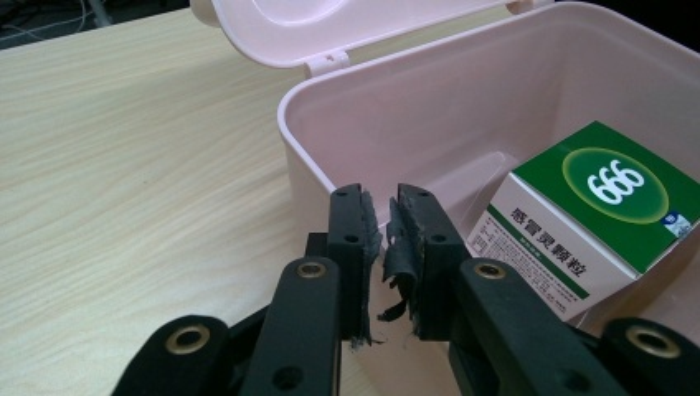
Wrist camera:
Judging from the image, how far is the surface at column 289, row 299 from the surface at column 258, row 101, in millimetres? That's roughly 302 mm.
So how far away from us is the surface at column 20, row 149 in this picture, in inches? Somewhere near 11.0 in.
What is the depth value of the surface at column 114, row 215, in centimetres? It's 25.0 cm away.
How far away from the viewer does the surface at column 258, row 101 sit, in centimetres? Looks like 33.5 cm.
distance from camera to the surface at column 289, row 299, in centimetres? Looks like 6.3 cm.
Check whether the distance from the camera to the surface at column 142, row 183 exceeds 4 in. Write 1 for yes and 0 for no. 1
